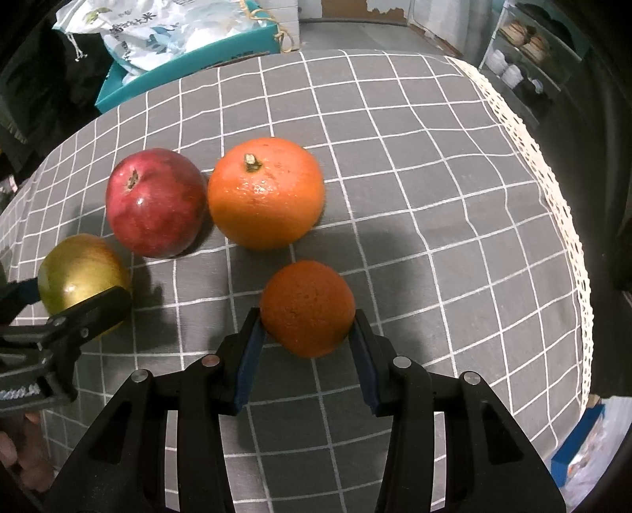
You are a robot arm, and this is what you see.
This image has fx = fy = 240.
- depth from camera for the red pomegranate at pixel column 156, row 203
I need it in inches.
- Around 4.1 in.
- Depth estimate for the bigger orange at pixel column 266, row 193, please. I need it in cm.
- It's about 10.5 cm away.
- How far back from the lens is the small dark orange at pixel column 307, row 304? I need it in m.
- It's 0.096 m away.
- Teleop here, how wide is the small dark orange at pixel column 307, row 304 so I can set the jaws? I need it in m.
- I'd say 0.041 m.
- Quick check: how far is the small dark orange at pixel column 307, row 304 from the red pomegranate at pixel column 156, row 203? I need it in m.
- That's roughly 0.089 m.
